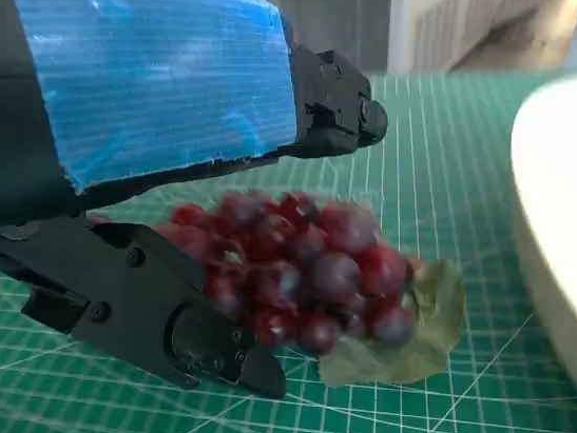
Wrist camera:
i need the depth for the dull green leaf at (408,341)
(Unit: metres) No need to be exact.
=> 0.16 m
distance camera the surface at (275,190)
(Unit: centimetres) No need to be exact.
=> 26 cm
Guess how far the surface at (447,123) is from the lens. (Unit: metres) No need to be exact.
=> 0.31 m
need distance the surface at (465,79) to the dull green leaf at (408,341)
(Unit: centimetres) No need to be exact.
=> 29 cm
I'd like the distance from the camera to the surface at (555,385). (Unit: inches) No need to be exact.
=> 6 in
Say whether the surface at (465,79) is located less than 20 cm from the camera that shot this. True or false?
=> false
